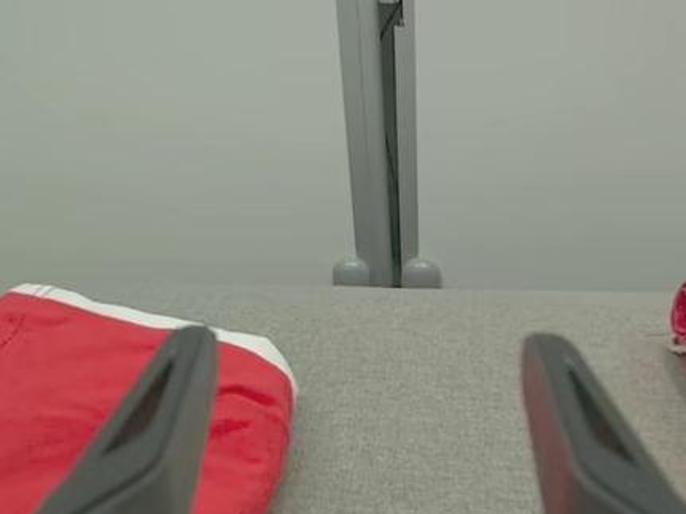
Prompt: How far away does the point at <378, 475> sit from the point where this was shot?
[1] 23 cm [2] 66 cm [3] 33 cm [4] 46 cm
Response: 3

Prompt: Please report the distance between the lens and the point at <476, 126>.
[1] 72 cm [2] 45 cm [3] 115 cm [4] 28 cm
Response: 1

Prompt: Figure out whether the point at <400, 506> or the point at <409, 412> is nearer the camera.
[1] the point at <409, 412> [2] the point at <400, 506>
Response: 2

Prompt: Measure how much further back the point at <498, 153> is relative to the point at <109, 481>.
[1] 25 cm [2] 40 cm [3] 64 cm
Response: 3

Prompt: I want to know how far the point at <307, 322> is from the camera.
[1] 46 cm [2] 30 cm
Response: 1

Prompt: In three-dimensional space, how far apart are the point at <378, 475> and the point at <109, 481>?
[1] 37 cm [2] 26 cm [3] 18 cm [4] 12 cm
Response: 2

Prompt: Let me check the distance from the point at <400, 506> to the point at <307, 322>.
[1] 25 cm [2] 11 cm [3] 37 cm [4] 17 cm
Response: 4

